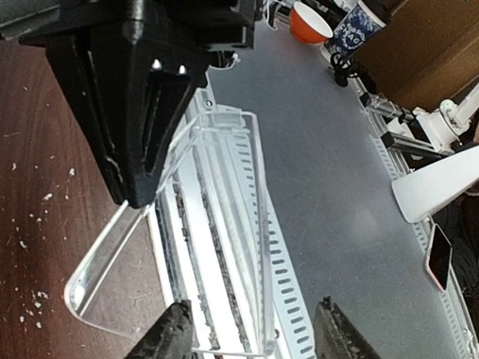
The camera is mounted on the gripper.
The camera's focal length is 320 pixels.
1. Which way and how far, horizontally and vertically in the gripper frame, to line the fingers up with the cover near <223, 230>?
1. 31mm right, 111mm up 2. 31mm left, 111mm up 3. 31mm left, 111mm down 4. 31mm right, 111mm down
3
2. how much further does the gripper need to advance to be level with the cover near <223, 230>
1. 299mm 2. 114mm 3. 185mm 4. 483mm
3
